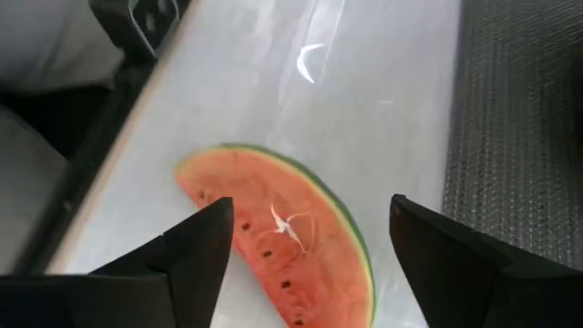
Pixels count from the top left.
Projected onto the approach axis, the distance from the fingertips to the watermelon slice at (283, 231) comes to 2 inches.
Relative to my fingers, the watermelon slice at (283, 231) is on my left.
